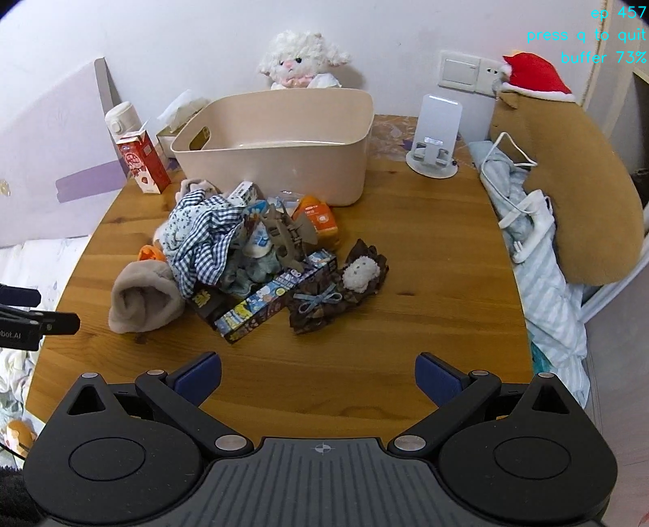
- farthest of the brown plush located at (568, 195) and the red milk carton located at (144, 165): the red milk carton
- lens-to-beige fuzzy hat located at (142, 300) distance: 12.3 in
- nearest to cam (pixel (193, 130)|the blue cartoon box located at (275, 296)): the blue cartoon box located at (275, 296)
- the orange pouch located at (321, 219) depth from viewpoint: 14.2 in
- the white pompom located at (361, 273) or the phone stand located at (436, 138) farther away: the phone stand
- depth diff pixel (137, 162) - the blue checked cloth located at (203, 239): 5.4 in
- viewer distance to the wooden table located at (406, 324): 12.4 in
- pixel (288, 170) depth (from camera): 13.7 in
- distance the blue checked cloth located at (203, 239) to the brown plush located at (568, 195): 20.5 in
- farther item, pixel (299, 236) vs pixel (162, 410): pixel (299, 236)
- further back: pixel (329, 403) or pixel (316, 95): pixel (316, 95)
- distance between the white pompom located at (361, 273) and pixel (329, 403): 5.3 in
